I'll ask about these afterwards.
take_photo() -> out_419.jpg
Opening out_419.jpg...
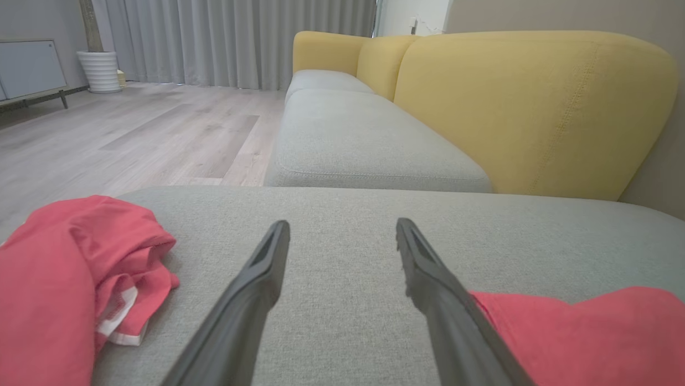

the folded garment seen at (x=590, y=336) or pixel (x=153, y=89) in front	The folded garment seen at (x=590, y=336).
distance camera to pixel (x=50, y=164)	4.0 feet.
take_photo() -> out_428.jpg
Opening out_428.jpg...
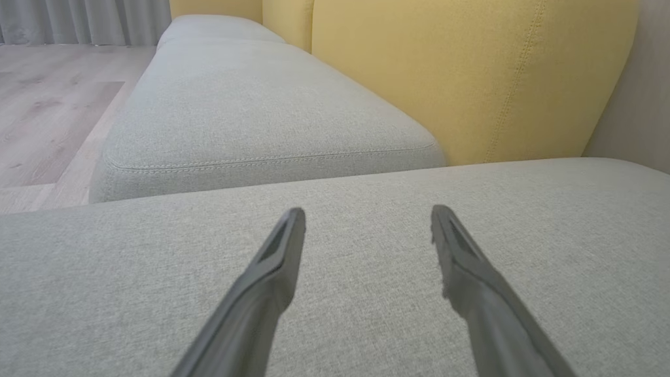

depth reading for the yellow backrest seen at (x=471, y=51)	1.8 feet.
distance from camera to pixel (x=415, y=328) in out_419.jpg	0.7 feet.
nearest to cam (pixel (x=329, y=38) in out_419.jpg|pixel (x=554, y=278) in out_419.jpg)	Pixel (x=554, y=278) in out_419.jpg.
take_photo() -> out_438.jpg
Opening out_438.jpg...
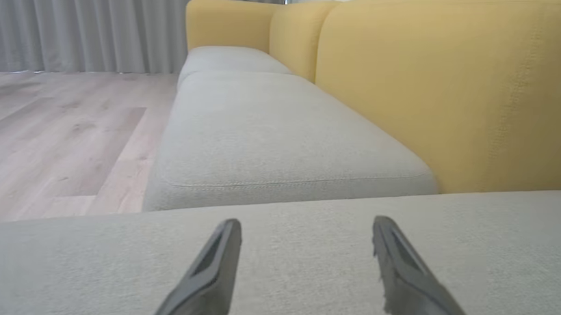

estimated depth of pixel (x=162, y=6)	11.2 feet.
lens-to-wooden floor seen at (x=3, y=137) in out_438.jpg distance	5.5 feet.
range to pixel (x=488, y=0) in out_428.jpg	1.7 feet.
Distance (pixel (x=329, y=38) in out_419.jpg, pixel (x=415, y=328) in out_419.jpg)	9.4 feet.
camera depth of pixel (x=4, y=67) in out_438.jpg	10.9 feet.
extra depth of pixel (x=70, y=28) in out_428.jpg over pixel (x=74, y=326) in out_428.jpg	8.8 feet.
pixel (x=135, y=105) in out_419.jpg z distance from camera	7.5 feet.
